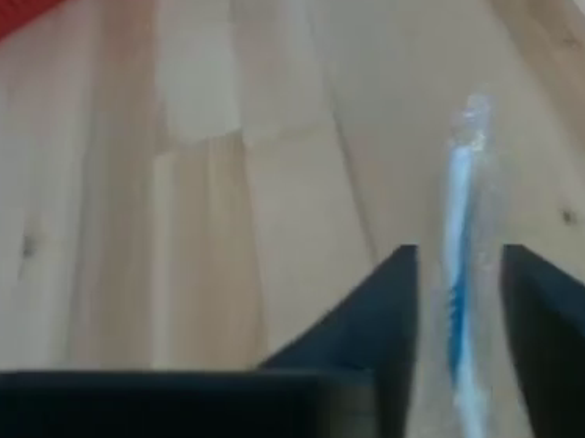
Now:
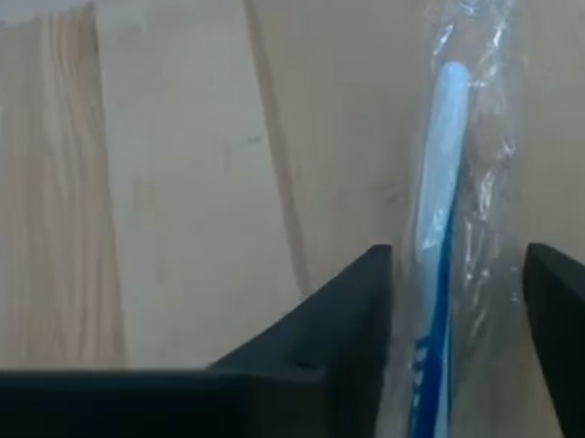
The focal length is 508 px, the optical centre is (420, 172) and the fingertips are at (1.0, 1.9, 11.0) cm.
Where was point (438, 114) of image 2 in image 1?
[453, 172]
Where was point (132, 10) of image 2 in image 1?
[266, 130]
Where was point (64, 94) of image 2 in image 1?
[224, 180]
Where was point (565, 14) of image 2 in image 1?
[521, 117]
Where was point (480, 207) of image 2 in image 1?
[482, 217]
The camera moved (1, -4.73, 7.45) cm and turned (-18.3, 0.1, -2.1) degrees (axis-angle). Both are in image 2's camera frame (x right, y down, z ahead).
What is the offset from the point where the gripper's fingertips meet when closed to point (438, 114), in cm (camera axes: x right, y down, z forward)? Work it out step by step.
In image 1: (453, 172)
Lens distortion: small
Without the rotation = (453, 172) rotated by (18.3, -0.1, 2.1) degrees = (457, 5)
Disparity in y = 5 − 114 = -109 px
Pixels from centre = 5 − 172 = -167 px
Depth = (focal length × move down − pixels from centre × move ahead) / disparity = (508 × (-4.73) − (-167) × 7.45) / (-109) = (-2402.84 − (-1244.15)) / (-109) = -1158.69 / (-109) = 10.6 cm
Right of the camera = (x − centre x) × depth / focal length = (438 − 420) × 10.6 / 508 = 0.4 cm
Down from the camera = (y − centre y) × depth / focal length = (114 − 172) × 10.6 / 508 = -1.2 cm
Offset = (right, down, depth) − fingertips = (0.4, -1.2, 10.6) − (1.0, 1.9, 11.0) = (-0.6, -3.1, -0.4) cm
Between the fingers? no
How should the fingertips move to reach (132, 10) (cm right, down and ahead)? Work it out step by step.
In image 1: (266, 130)
Lens distortion: small
Without the rotation = (266, 130) rotated by (18.3, -0.1, 2.1) degrees = (257, -50)
Disparity in x = 257 − 132 = 125 px
Pixels from centre = 257 − 420 = -163 px
Depth = (focal length × move right − pixels from centre × move ahead) / disparity = (508 × 1 − (-163) × 7.45) / 125 = (508 − (-1214.35)) / 125 = 1722.35 / 125 = 13.8 cm
Right of the camera = (x − centre x) × depth / focal length = (132 − 420) × 13.8 / 508 = -7.8 cm
Down from the camera = (y − centre y) × depth / focal length = (10 − 172) × 13.8 / 508 = -4.4 cm
Offset = (right, down, depth) − fingertips = (-7.8, -4.4, 13.8) − (1.0, 1.9, 11.0) = (-8.8, -6.3, 2.8) cm
Between the fingers? no
